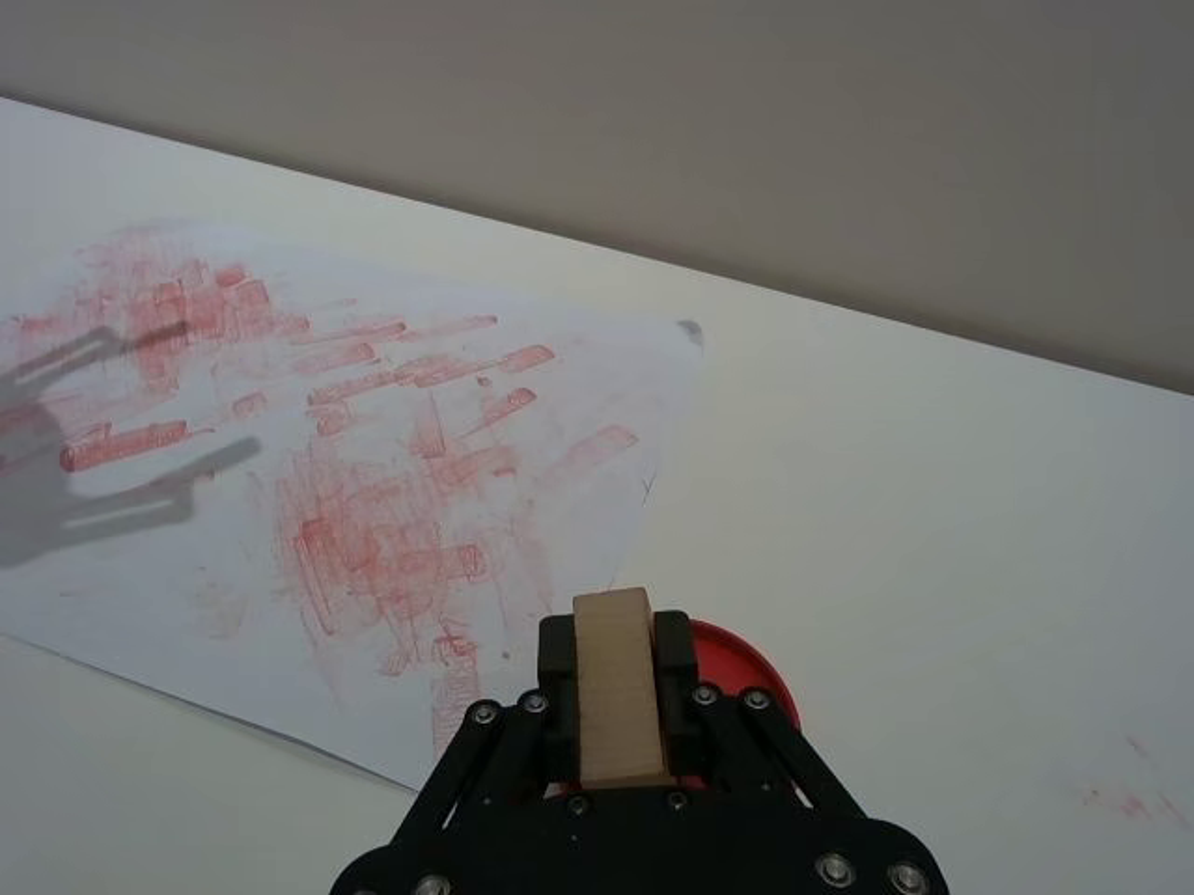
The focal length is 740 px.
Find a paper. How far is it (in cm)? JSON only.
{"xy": [372, 427], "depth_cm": 27.3}
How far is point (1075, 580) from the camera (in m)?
0.23
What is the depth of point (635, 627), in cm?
16.5
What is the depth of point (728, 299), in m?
0.32
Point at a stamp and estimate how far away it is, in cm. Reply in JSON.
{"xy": [616, 694], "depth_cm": 15.4}
